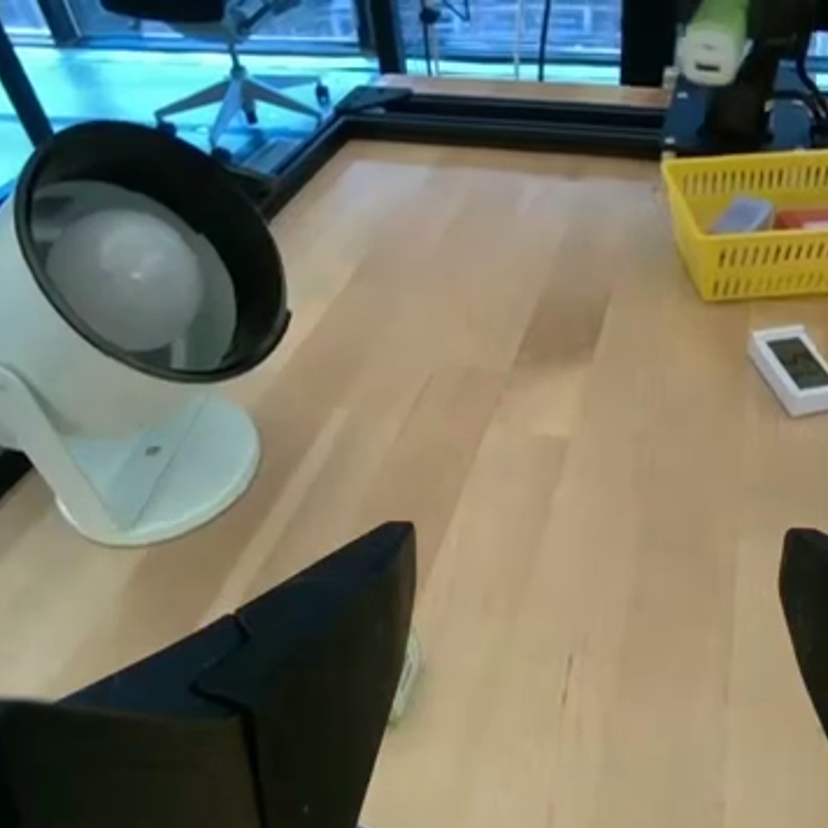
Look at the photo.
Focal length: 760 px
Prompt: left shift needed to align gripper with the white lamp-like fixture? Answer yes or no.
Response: Yes.

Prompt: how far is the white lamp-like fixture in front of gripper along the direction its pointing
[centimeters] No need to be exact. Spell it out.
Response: Twenty centimetres.

